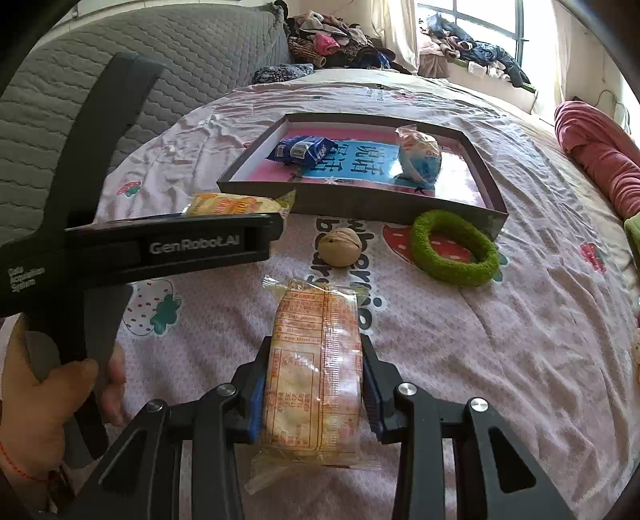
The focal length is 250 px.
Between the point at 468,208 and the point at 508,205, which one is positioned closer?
the point at 468,208

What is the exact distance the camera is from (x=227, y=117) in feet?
1.53

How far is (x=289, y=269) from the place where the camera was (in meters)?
0.19

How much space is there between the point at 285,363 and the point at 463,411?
0.07 meters

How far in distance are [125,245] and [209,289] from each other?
12.6 cm

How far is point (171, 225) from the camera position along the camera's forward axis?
0.07 metres

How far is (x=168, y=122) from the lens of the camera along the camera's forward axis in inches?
22.10

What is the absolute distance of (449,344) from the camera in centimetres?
13.8

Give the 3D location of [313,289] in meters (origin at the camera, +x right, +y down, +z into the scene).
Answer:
(-0.002, 0.005, 0.119)

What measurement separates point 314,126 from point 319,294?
36.4cm

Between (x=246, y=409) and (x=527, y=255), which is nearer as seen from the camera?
(x=246, y=409)

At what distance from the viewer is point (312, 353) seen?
0.314 ft

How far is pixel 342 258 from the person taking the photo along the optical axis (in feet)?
0.61

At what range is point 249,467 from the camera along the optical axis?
0.327 feet

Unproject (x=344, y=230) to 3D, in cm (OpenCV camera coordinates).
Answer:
(2.1, -3.8, 18.9)

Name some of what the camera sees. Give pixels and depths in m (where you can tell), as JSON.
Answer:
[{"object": "orange cracker pack", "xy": [315, 372], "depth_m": 0.090}, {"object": "grey quilted headboard", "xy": [161, 56]}, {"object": "box", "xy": [360, 199], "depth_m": 0.214}, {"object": "green fuzzy ring", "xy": [456, 248]}, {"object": "walnut", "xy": [340, 247], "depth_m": 0.184}]

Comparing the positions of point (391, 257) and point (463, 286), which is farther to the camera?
point (391, 257)

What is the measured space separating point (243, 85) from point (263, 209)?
1094 mm
